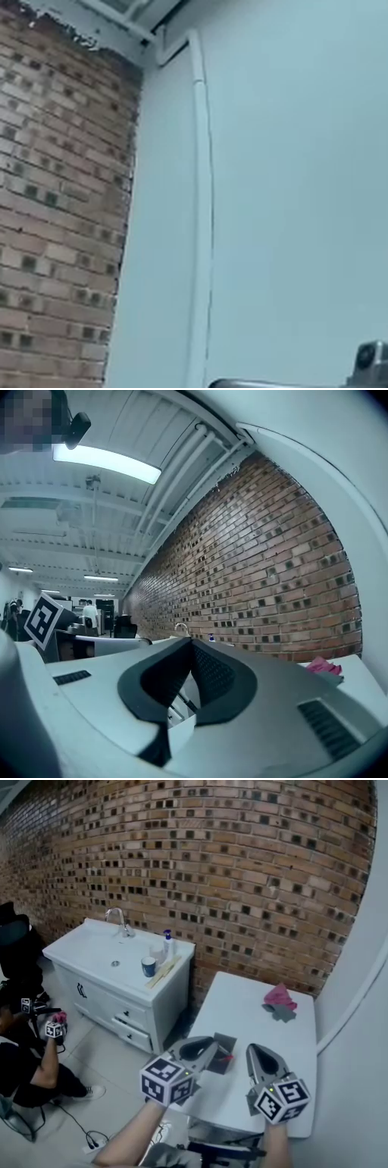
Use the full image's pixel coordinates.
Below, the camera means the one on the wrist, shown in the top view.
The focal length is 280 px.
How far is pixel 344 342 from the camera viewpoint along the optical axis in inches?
17.85

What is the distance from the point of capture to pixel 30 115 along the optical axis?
0.90 m

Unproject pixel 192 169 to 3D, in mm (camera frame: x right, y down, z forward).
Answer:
(-5, -76, 928)

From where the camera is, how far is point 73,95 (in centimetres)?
108.8

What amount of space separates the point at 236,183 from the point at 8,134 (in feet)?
2.38

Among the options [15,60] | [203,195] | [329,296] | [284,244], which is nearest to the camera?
[329,296]

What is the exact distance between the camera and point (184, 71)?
1.22m

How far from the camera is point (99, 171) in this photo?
1045 mm

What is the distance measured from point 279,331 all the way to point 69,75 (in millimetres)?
1182

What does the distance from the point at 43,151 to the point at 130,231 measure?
16.70 inches

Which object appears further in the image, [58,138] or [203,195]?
[58,138]

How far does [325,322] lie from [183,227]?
46.7 cm

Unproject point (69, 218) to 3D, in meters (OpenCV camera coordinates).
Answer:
(-0.407, 0.067, 0.875)

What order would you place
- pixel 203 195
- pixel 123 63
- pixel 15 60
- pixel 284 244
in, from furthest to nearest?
pixel 123 63, pixel 15 60, pixel 203 195, pixel 284 244

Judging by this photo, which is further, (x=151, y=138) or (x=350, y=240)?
(x=151, y=138)

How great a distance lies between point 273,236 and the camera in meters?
0.64

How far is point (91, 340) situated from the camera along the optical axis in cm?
77.2

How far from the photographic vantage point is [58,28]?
1179mm

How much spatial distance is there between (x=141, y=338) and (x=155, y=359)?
0.09m

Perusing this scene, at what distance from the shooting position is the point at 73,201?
35.80 inches

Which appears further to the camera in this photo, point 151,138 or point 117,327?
point 151,138

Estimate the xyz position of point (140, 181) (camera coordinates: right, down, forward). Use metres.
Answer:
(-0.204, -0.055, 1.108)

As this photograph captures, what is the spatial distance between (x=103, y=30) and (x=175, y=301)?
140.4 centimetres
